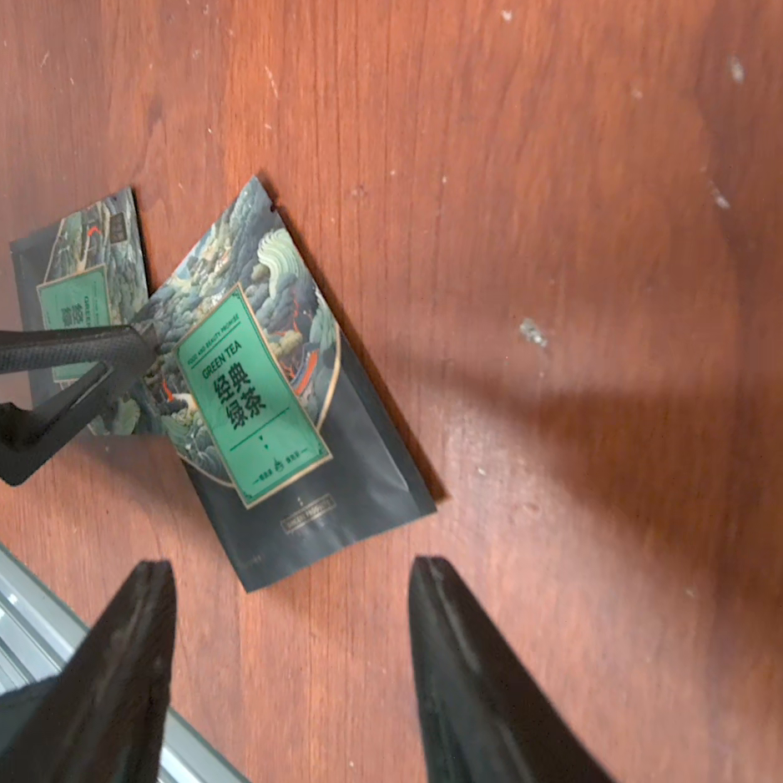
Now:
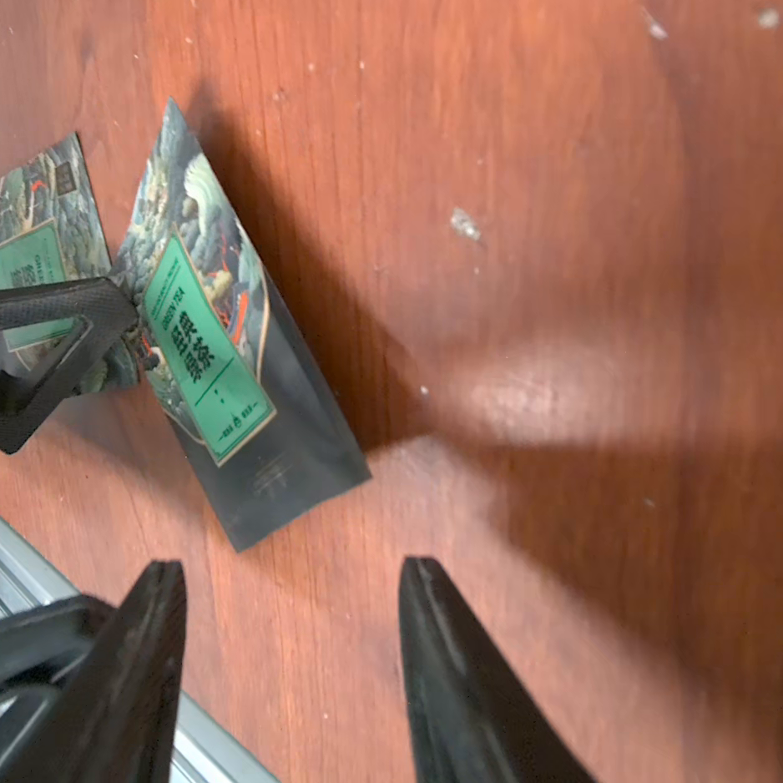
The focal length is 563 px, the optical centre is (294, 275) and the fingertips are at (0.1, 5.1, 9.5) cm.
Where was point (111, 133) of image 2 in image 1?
[174, 194]
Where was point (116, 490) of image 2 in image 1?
[140, 526]
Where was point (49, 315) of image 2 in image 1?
[73, 359]
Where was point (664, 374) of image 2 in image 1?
[709, 488]
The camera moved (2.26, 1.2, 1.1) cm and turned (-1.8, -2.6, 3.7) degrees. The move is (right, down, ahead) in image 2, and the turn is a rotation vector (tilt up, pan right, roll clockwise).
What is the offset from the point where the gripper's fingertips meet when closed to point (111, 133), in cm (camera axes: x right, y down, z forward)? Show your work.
Match in image 1: (174, 194)
Lens distortion: small
With the camera's turn undone = (174, 194) rotated by (1.8, 2.6, -3.7) degrees = (194, 184)
Shift in x = 194 − 111 = 83 px
Pixels from centre = 194 − 294 = -100 px
Depth = (focal length × move right − pixels from centre × move ahead) / shift = (563 × 2.26 − (-100) × 1.1) / 83 = (1272.38 − (-110)) / 83 = 1382.38 / 83 = 16.7 cm
Right of the camera ≈ -5.4 cm
Down from the camera ≈ -3.9 cm
From the fingertips = (right, down, depth) − fingertips = (-5.4, -3.9, 16.7) − (0.1, 5.1, 9.5) = (-5.5, -9.0, 7.2) cm
Between the fingers? no
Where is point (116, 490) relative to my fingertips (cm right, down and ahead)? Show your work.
Match in image 1: (140, 526)
Lens distortion: small
With the camera's turn undone = (140, 526) rotated by (1.8, 2.6, -3.7) degrees = (184, 511)
Shift in x = 184 − 116 = 68 px
Pixels from centre = 184 − 294 = -110 px
Depth = (focal length × move right − pixels from centre × move ahead) / shift = (563 × 2.26 − (-110) × 1.1) / 68 = (1272.38 − (-121)) / 68 = 1393.38 / 68 = 20.5 cm
Right of the camera ≈ -6.5 cm
Down from the camera ≈ 7.3 cm
From the fingertips = (right, down, depth) − fingertips = (-6.5, 7.3, 20.5) − (0.1, 5.1, 9.5) = (-6.6, 2.2, 11.0) cm
Between the fingers? no
